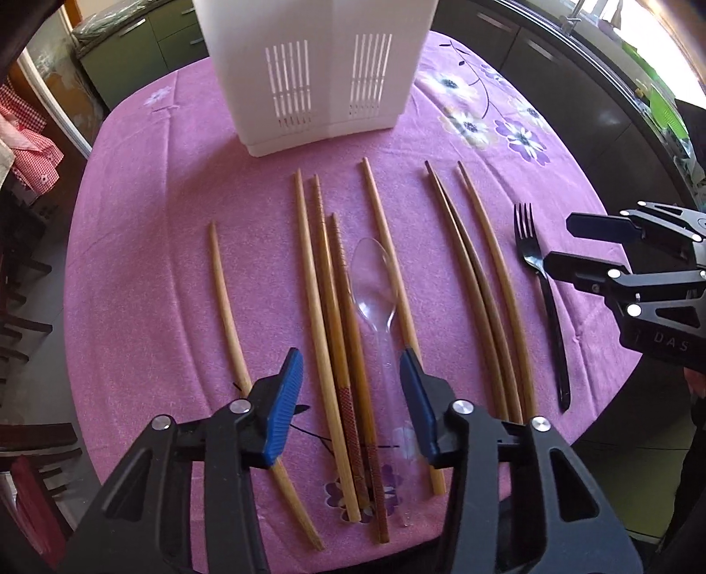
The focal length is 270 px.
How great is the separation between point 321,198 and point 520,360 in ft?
0.590

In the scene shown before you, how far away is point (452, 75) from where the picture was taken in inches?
9.69

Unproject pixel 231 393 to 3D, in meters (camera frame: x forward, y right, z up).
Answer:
(0.145, -0.072, -0.063)

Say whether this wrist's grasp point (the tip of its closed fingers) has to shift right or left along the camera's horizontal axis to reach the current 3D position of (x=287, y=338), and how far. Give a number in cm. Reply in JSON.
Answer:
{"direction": "left", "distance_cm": 3.7}

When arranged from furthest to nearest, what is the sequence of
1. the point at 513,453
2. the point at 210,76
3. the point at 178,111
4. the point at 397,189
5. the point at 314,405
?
the point at 210,76
the point at 178,111
the point at 397,189
the point at 314,405
the point at 513,453

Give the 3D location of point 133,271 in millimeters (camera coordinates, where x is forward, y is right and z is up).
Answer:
(160, -167, 14)

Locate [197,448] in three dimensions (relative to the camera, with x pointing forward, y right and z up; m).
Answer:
(0.061, -0.045, -0.047)

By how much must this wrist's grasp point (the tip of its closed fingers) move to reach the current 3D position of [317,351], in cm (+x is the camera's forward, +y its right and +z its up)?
(2.1, -1.8, 0.0)

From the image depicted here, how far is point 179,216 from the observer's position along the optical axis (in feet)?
0.570

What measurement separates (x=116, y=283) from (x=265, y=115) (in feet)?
0.560

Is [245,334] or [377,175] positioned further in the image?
[377,175]

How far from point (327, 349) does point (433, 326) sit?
6.7 centimetres

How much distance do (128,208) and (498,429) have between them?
28.9 centimetres

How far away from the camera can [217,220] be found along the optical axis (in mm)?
174

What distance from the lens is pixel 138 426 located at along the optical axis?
0.427ft

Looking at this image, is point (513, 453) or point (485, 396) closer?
point (513, 453)

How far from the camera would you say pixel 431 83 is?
0.235 metres

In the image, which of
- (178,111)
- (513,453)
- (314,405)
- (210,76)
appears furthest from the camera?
(210,76)

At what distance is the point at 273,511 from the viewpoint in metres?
0.124

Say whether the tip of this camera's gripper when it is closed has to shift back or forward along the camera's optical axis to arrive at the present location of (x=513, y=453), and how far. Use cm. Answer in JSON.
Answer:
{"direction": "back", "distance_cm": 7.2}

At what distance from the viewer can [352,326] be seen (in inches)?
6.18

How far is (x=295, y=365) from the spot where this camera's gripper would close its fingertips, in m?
0.033

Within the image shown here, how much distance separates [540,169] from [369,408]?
27.5 cm

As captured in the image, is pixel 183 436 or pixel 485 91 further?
pixel 485 91

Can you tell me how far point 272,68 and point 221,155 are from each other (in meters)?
0.100

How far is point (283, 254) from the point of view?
6.67 inches

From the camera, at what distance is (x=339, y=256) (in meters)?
0.169
